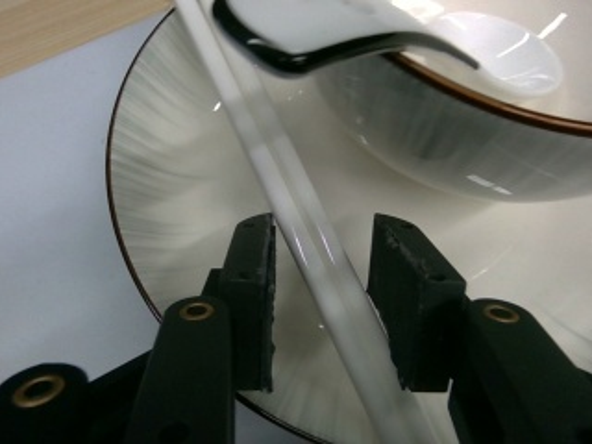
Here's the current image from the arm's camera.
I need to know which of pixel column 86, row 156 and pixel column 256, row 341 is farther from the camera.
Pixel column 86, row 156.
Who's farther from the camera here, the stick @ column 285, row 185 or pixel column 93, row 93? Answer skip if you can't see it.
Pixel column 93, row 93.
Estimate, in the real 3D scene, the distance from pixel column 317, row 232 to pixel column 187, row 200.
2.2 inches.
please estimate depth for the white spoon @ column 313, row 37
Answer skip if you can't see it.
2.0 inches.
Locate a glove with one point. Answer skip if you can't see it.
skip
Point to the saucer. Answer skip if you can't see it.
column 176, row 185
